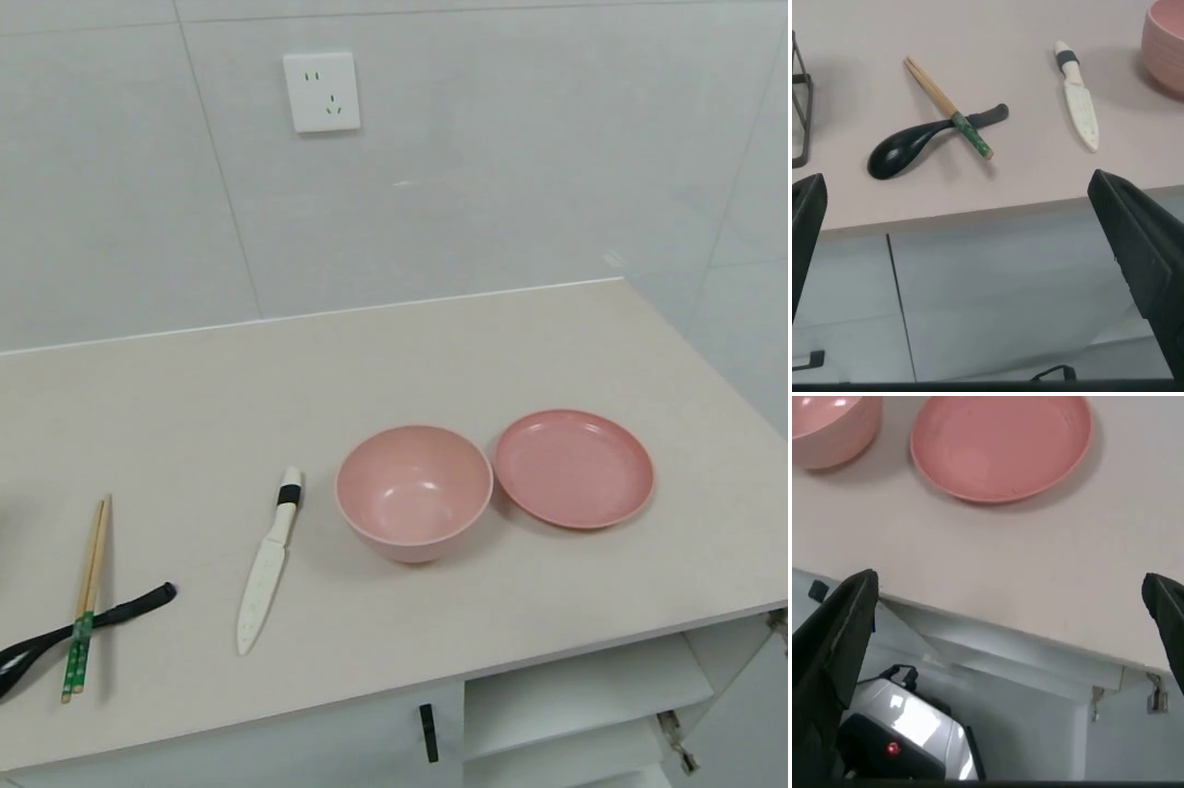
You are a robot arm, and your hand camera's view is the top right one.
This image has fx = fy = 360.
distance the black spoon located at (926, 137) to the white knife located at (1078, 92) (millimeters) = 201
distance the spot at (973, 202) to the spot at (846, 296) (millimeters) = 218
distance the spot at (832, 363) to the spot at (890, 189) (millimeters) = 468
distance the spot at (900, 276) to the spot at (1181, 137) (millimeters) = 343
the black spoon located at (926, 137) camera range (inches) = 13
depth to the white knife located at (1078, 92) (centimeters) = 43
